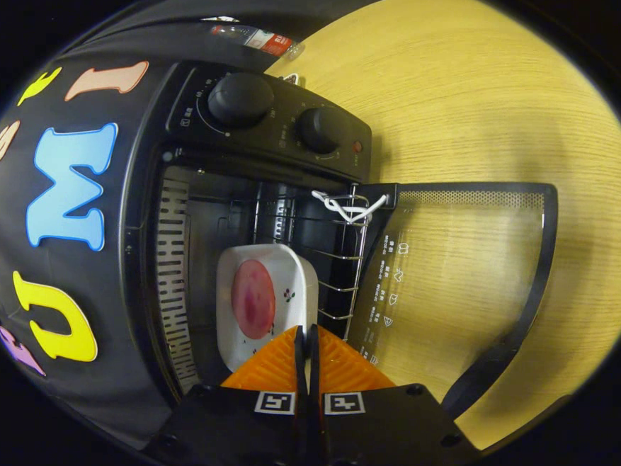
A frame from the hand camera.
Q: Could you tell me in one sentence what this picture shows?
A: A gripper with orange fingers is at a white dish holding a flat reddish-pink item in a small black oven on a wooden table.
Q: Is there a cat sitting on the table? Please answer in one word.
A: No
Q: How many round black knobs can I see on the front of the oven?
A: Two knobs
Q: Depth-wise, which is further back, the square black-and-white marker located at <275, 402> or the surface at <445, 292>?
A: surface at <445, 292>
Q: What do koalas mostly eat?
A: Koalas mostly eat eucalyptus leaves.
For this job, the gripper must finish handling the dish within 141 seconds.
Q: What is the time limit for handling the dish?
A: 141 seconds
